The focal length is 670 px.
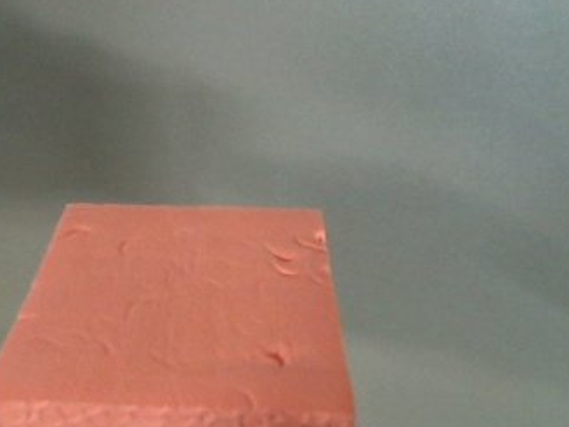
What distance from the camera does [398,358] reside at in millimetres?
315

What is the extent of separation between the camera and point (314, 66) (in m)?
0.239

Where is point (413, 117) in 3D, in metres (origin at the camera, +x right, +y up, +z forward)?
(0.048, 0.036, 0.252)

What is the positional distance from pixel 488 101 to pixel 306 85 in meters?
0.068

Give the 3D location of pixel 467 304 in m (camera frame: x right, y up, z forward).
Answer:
(0.078, -0.039, 0.301)

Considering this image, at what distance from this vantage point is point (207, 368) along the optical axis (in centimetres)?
10.7

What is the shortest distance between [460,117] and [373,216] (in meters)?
0.052

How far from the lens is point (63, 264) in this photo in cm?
12.8

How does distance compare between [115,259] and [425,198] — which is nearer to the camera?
[115,259]

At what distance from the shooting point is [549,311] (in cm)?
30.6

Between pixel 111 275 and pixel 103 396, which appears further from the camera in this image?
pixel 111 275

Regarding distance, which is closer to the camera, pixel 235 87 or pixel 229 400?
pixel 229 400

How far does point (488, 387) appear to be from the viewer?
328 mm

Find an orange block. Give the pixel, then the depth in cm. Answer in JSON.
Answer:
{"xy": [177, 372], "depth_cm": 10.6}

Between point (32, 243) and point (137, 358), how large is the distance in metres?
0.182

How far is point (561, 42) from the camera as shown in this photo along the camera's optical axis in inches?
9.47

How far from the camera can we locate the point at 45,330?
4.42 inches

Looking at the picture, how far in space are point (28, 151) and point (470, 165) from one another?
0.558 ft
